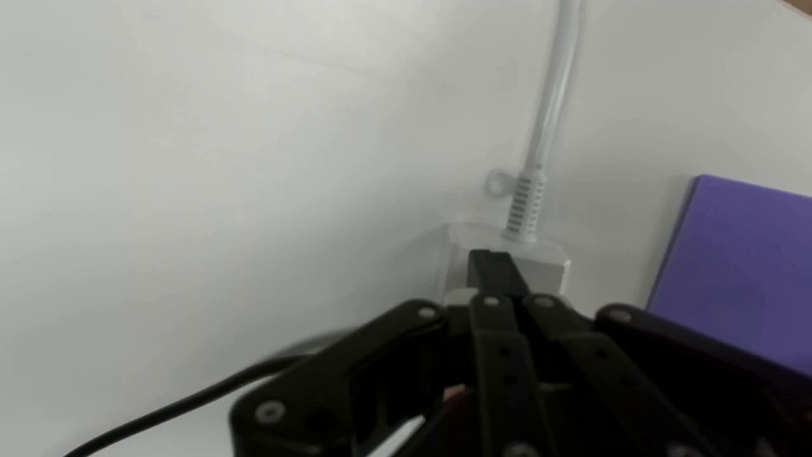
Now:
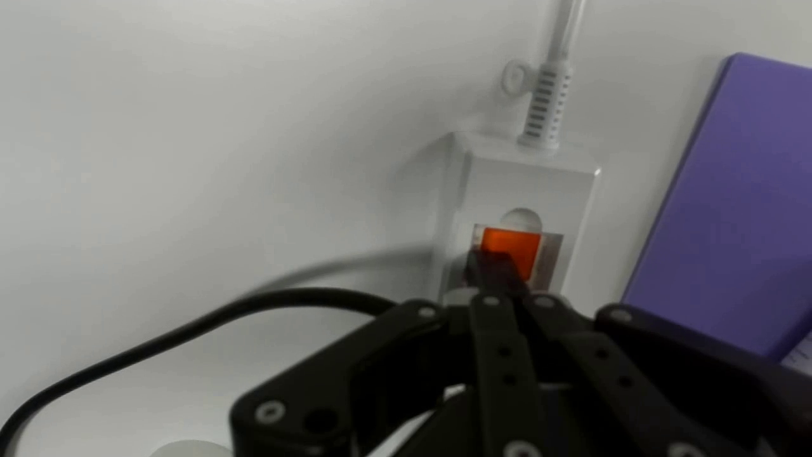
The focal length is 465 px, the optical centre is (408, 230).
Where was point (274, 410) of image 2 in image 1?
on the gripper
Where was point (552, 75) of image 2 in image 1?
[527, 181]
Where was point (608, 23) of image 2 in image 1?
[577, 141]
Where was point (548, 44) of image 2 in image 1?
[526, 156]
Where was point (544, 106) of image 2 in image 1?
[522, 207]
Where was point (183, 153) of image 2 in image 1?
[216, 232]
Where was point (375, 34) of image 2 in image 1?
[383, 143]
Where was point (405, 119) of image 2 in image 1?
[404, 211]
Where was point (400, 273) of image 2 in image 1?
hidden
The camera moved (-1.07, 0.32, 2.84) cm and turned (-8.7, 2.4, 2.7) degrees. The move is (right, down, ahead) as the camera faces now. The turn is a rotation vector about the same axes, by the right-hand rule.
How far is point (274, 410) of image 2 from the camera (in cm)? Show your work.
Match in image 1: it moves with the camera, so can't triangulate
Depth by eye ~ 8.6 cm
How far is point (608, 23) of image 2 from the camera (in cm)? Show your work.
Match in image 1: (577, 141)
Lens distortion: small
Corrected for the turn = (577, 141) rotated by (8.7, -2.4, -2.7) degrees = (556, 59)
Shift in x = 556 - 608 = -52 px
Pixels from centre = 556 - 408 = 148 px
Depth = (focal length * move right - pixels from centre * move ahead) / shift = (465 * (-1.07) - 148 * 2.84) / (-52) = (-497.55 - 420.32) / (-52) = -917.87 / (-52) = 17.7 cm
